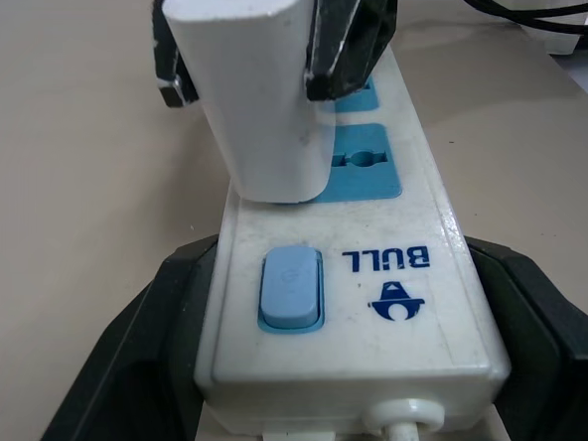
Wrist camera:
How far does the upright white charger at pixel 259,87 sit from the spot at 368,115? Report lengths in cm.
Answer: 6.3 cm
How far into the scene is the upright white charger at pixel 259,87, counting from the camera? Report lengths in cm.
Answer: Approximately 6.2 cm.
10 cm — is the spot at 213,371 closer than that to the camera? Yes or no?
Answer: Yes
